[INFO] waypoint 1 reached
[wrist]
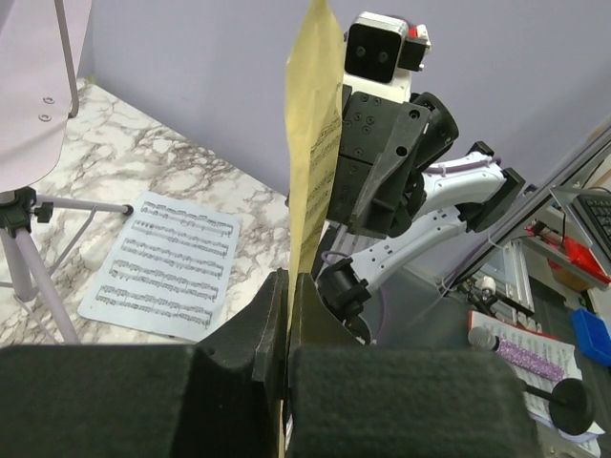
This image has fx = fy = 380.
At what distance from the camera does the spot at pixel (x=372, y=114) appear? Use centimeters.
28.2 cm
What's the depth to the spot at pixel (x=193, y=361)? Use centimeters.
3.9 cm
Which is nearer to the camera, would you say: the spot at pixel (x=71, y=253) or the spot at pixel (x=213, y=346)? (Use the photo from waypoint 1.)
The spot at pixel (x=213, y=346)
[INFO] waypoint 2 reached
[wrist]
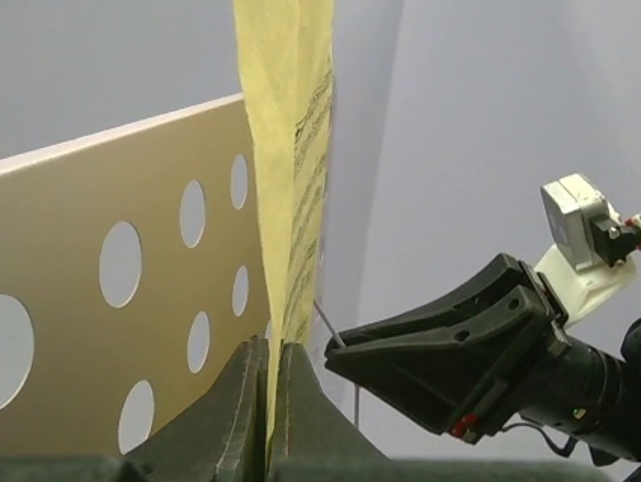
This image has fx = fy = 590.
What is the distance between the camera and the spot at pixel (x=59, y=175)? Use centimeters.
11.7 cm
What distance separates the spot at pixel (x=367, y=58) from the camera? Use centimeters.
82.1 cm
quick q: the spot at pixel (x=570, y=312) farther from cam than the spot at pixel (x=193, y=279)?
Yes
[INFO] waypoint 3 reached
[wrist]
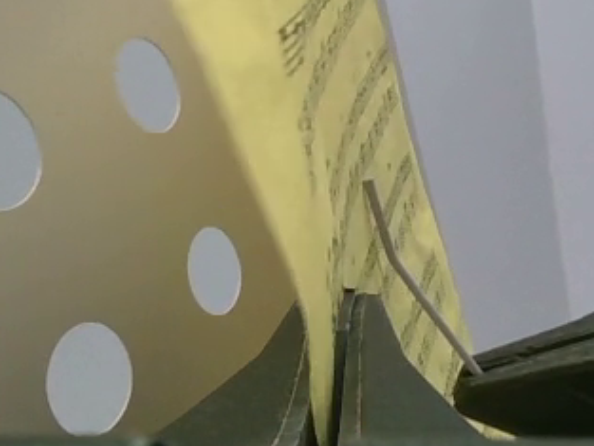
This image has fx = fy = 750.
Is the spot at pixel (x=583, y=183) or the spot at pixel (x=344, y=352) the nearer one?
The spot at pixel (x=344, y=352)
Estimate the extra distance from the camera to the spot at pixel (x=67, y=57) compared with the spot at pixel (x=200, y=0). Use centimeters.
4.8 cm
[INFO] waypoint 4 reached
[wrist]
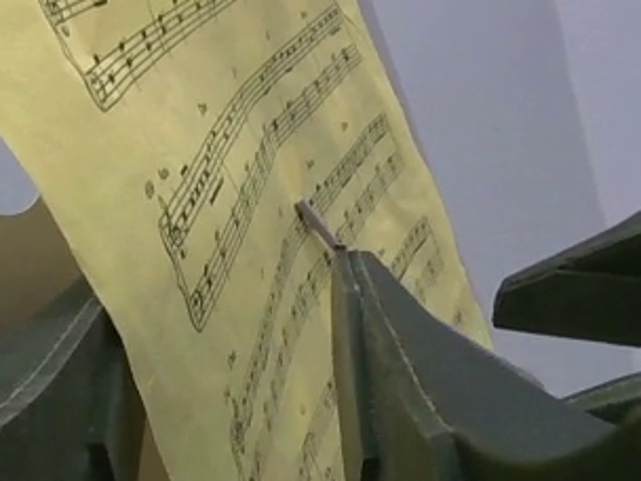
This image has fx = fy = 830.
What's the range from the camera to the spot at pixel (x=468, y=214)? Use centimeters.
74.3 cm
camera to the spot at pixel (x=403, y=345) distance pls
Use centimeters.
10.0 cm
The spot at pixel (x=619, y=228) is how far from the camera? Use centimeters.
25.2 cm
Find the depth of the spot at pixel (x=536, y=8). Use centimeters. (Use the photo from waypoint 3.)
72.7 cm
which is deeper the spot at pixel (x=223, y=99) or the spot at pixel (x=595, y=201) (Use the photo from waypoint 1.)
The spot at pixel (x=223, y=99)
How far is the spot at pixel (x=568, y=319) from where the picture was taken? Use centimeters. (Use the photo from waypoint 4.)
26.4 cm
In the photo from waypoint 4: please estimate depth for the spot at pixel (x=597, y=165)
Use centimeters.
81.2 cm
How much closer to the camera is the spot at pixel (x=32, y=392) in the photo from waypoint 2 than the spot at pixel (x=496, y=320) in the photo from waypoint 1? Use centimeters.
78.1 cm
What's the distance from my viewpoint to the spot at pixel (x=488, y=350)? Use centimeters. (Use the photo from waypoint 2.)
31.8 cm
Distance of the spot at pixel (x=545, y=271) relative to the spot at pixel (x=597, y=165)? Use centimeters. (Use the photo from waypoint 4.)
59.8 cm
